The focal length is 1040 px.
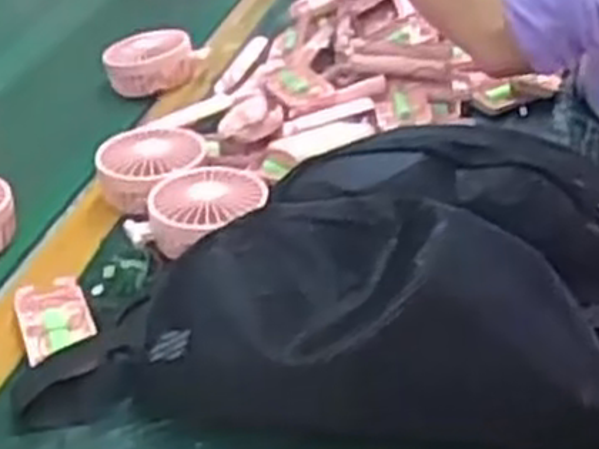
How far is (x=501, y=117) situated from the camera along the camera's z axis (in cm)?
93.4

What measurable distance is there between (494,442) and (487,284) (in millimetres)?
94

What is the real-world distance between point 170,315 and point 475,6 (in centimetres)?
36.6

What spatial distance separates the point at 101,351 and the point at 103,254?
0.117 m

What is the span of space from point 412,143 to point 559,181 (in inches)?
4.08

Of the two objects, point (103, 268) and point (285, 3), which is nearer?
point (103, 268)

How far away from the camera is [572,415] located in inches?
23.24

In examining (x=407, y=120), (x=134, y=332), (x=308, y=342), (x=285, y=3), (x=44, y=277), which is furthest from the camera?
(x=285, y=3)

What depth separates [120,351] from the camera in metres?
0.656

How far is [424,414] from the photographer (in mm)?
598

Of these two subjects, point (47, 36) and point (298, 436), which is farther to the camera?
point (47, 36)

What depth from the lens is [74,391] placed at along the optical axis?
2.076 feet

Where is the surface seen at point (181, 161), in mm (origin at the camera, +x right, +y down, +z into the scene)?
(-91, -49, 805)

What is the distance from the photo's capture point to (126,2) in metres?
1.252

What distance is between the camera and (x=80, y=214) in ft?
2.688

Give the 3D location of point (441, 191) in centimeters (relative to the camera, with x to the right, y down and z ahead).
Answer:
(9.7, -2.3, 71.0)

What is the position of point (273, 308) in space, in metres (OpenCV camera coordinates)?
(-0.015, 0.047, 0.587)

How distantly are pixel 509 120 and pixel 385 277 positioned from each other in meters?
0.384

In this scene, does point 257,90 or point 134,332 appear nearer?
point 134,332

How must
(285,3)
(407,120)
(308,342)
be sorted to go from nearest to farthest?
(308,342) < (407,120) < (285,3)

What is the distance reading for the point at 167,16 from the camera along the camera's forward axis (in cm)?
127.3

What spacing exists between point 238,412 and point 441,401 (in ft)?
0.389

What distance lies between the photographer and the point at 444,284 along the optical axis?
0.581 metres
